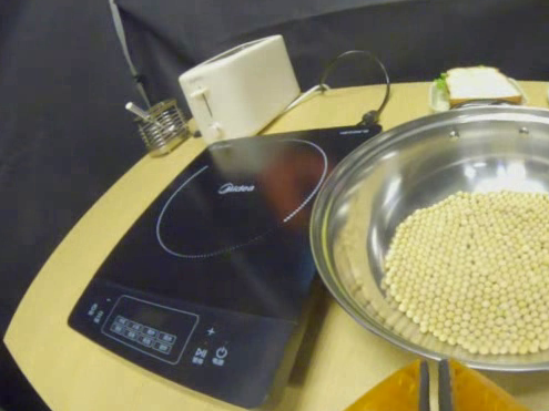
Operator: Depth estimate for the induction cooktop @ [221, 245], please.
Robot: 0.323m
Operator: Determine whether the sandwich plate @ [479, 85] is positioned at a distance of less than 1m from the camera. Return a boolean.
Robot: true
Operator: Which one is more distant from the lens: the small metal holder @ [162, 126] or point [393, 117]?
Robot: the small metal holder @ [162, 126]
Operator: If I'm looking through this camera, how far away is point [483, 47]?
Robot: 0.623m
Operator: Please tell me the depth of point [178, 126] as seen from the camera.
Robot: 0.759m
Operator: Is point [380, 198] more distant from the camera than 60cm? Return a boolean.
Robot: false
